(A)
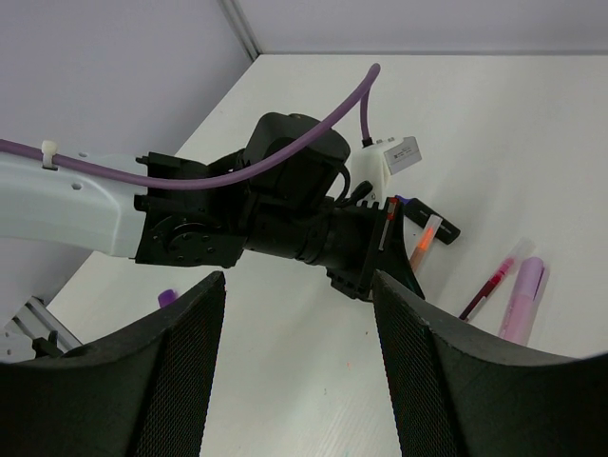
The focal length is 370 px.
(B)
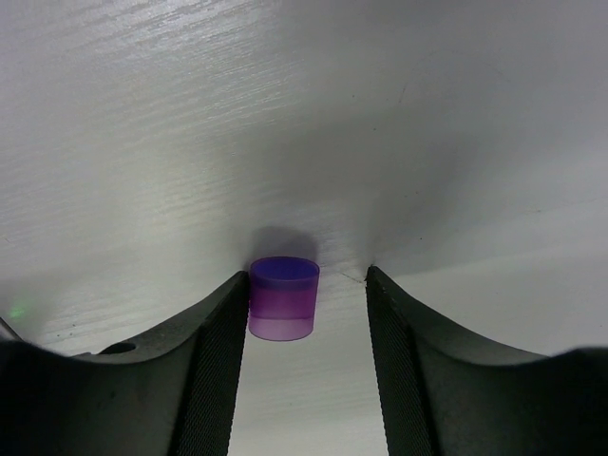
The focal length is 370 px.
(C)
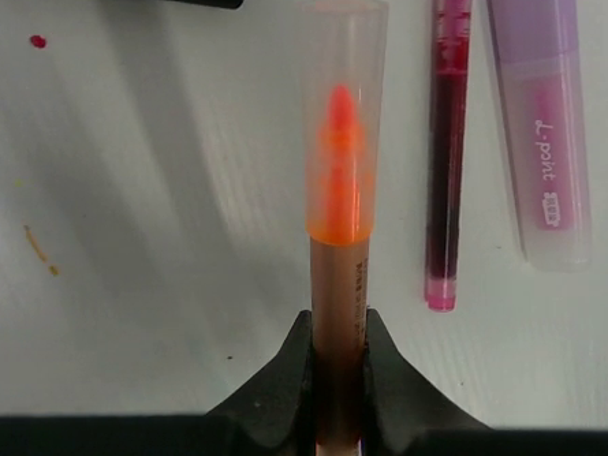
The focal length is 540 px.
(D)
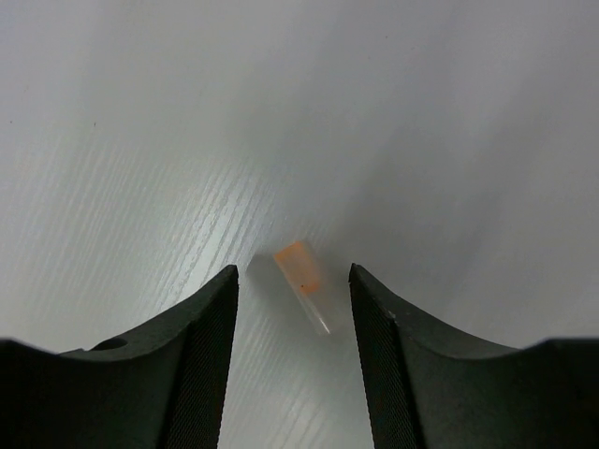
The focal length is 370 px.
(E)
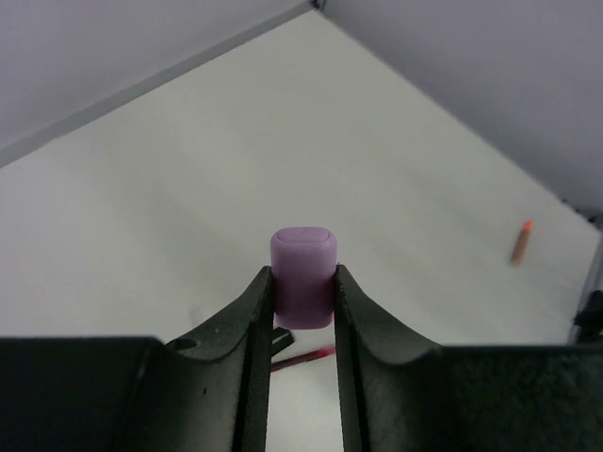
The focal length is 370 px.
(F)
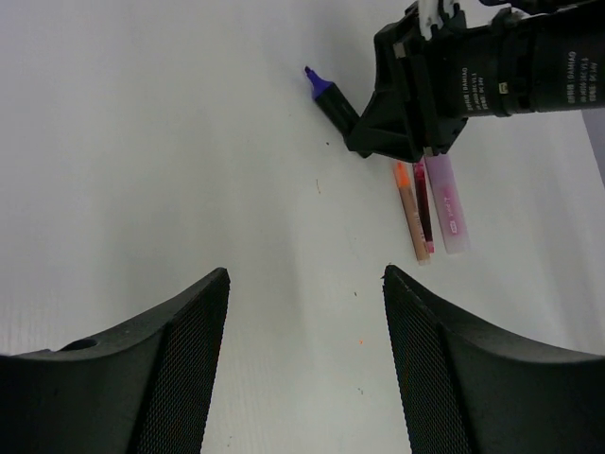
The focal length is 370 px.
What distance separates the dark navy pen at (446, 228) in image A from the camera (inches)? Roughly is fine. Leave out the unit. 17
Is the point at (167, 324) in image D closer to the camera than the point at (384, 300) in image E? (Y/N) Y.
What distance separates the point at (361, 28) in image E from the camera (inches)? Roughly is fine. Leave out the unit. 30
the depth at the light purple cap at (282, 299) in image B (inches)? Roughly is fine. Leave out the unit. 5
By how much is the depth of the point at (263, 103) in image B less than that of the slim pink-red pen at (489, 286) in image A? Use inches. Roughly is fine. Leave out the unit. 11
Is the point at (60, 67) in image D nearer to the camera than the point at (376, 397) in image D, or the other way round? point at (376, 397) in image D
